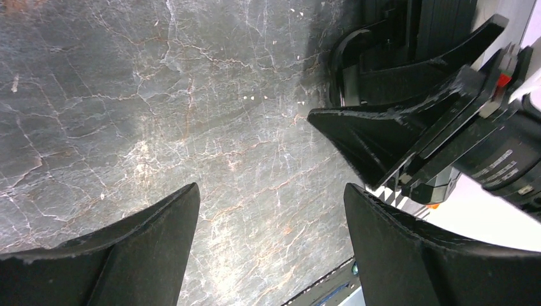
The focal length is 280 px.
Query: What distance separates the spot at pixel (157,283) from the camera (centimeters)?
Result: approx. 9.3 cm
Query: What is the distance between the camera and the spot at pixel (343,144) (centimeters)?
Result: approx. 21.7 cm
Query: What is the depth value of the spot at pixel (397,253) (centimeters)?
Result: approx. 8.4 cm
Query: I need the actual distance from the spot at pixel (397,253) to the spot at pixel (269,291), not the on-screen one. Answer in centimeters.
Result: approx. 30.3 cm
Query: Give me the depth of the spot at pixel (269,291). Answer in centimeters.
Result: approx. 34.7 cm
